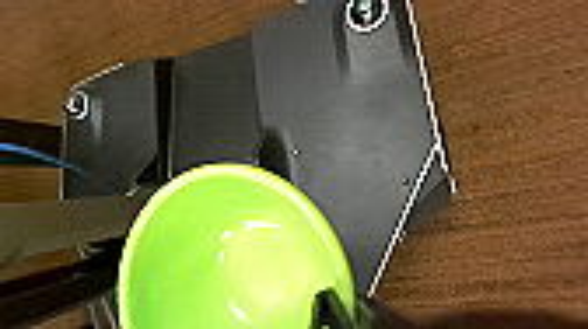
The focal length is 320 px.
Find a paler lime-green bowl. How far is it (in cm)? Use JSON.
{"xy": [232, 253], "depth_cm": 17.5}
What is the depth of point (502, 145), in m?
0.596
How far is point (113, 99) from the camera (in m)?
0.577
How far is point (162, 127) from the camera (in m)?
0.545
